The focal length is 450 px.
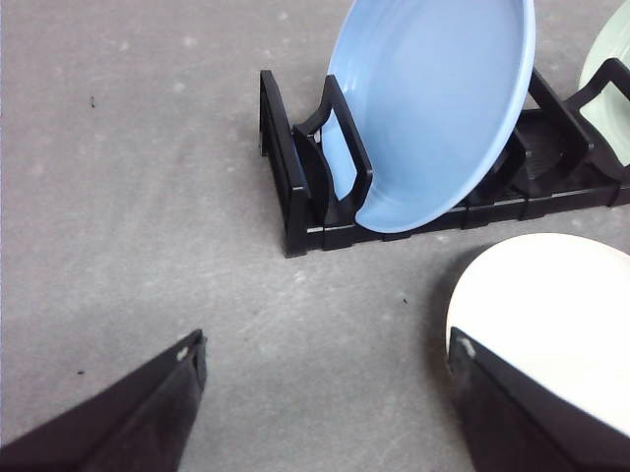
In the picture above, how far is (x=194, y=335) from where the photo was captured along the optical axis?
0.119 metres

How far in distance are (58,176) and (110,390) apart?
0.329 meters

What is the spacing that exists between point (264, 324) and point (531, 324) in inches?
7.69

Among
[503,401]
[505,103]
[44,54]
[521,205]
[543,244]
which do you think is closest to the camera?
[503,401]

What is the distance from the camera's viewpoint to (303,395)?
11.30 inches

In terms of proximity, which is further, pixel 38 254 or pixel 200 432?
pixel 38 254

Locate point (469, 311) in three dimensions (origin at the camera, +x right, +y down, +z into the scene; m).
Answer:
(0.100, 0.054, 0.316)

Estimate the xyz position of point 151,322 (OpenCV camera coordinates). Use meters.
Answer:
(-0.119, 0.058, 0.302)

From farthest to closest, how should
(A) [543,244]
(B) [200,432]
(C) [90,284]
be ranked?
(A) [543,244] → (C) [90,284] → (B) [200,432]

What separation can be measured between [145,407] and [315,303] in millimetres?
239

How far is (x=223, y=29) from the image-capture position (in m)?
0.503

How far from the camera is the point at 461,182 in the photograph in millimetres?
263

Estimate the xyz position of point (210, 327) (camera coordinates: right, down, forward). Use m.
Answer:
(-0.080, 0.063, 0.305)

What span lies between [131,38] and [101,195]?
0.699 feet

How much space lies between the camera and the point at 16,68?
0.426 metres

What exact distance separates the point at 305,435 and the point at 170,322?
4.57 inches

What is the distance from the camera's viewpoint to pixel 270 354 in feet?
0.982

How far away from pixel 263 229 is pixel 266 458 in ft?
0.540

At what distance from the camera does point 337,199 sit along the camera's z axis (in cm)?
35.3

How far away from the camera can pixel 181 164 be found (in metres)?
0.383

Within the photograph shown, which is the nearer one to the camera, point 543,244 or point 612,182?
point 543,244

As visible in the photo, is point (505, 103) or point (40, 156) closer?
point (505, 103)

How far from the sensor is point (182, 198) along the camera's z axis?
1.191 ft
